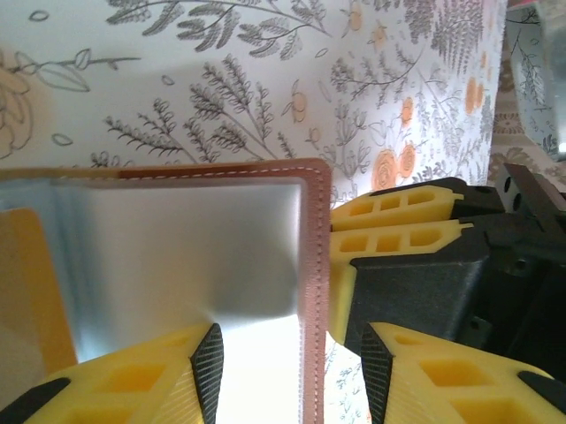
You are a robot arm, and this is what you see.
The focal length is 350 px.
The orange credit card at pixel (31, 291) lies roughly 6.8 cm from the fingertips.
